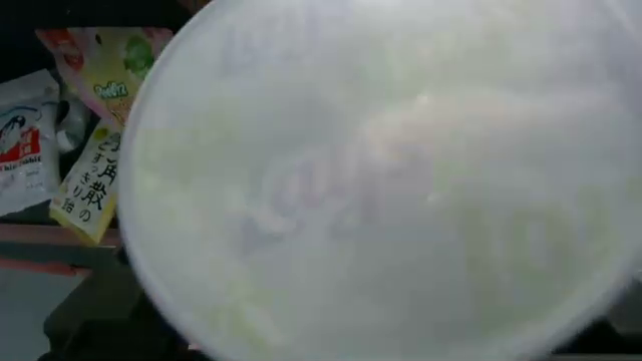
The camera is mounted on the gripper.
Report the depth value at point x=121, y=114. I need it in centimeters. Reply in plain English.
The estimated depth of point x=121, y=114 from the camera is 33cm.
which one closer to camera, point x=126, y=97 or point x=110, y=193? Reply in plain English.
Of the two, point x=126, y=97 and point x=110, y=193, the one nearest the camera is point x=126, y=97.
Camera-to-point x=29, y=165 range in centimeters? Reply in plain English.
The camera sees point x=29, y=165 at a depth of 50cm.
